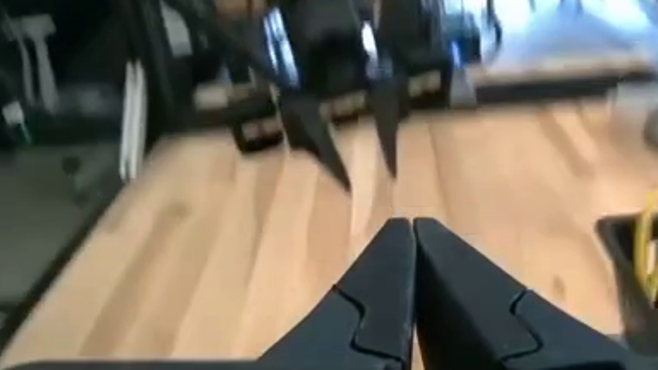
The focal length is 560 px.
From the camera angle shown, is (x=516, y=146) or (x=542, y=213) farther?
(x=516, y=146)

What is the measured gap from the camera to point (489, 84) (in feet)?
2.524

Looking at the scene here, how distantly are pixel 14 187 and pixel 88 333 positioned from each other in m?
2.378

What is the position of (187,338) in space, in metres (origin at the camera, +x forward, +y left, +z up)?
(0.460, 0.112, -0.122)

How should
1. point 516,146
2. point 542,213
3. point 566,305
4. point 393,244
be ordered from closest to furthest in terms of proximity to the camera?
point 393,244 → point 566,305 → point 542,213 → point 516,146

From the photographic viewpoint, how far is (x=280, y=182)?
65.3 cm

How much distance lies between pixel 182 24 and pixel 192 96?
125 mm

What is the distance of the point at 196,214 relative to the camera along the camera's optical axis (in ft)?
2.019

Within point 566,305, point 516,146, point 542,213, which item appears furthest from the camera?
point 516,146

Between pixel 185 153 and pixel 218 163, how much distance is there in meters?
0.064

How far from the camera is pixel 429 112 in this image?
766 mm

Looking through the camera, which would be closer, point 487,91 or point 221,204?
point 221,204

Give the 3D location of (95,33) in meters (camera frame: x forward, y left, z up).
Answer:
(2.082, 0.853, 0.557)

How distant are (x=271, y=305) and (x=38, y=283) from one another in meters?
0.228

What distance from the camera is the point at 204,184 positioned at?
67.1cm

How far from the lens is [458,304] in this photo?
7.1 centimetres

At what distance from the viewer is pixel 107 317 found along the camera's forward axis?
1.607 ft

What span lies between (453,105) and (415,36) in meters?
0.124

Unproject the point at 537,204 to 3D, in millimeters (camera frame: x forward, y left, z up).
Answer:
(548, -209, -20)

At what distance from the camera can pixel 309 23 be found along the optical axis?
17.01 inches

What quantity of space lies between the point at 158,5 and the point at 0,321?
41.2cm

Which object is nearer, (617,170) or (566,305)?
(566,305)

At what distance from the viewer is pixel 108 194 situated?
677 millimetres
